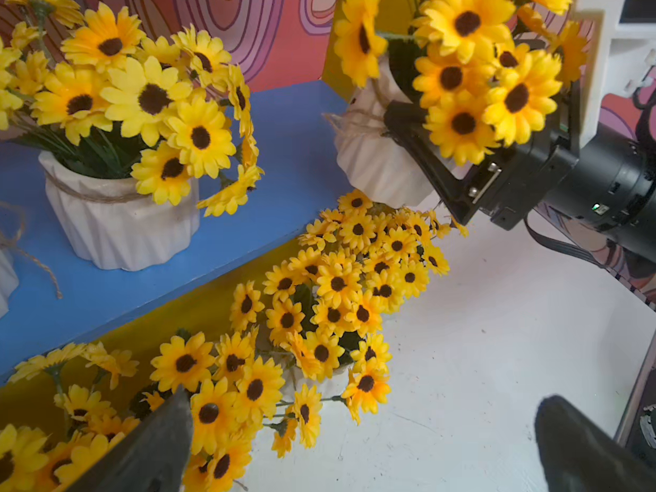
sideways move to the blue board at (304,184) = Left 5.9 cm
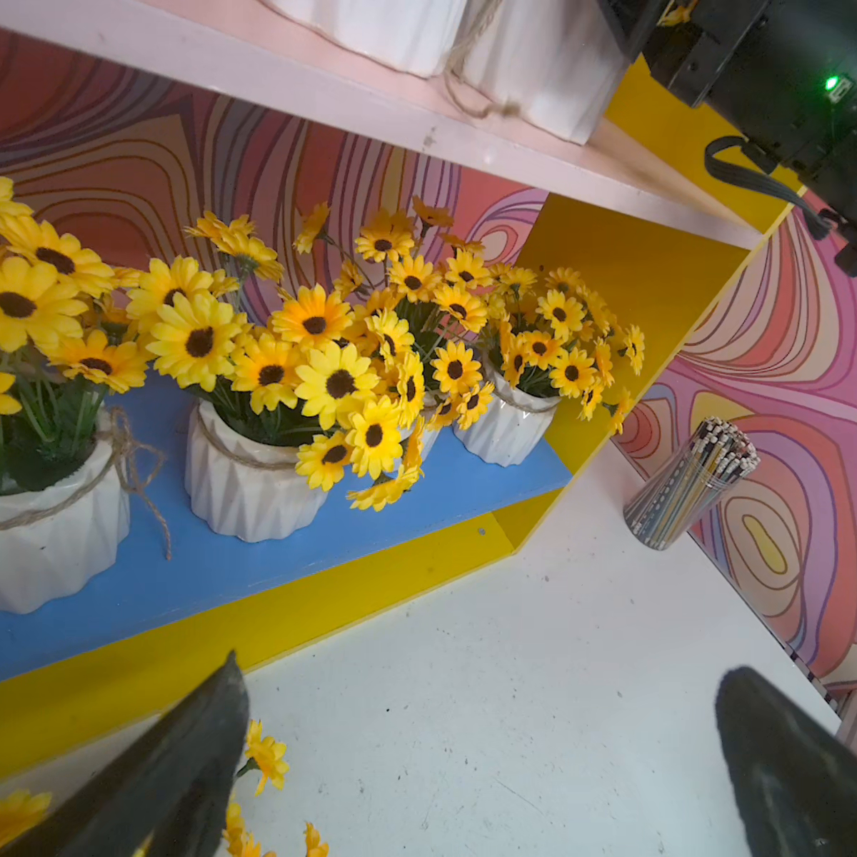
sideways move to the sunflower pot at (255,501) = Left 13.1 cm
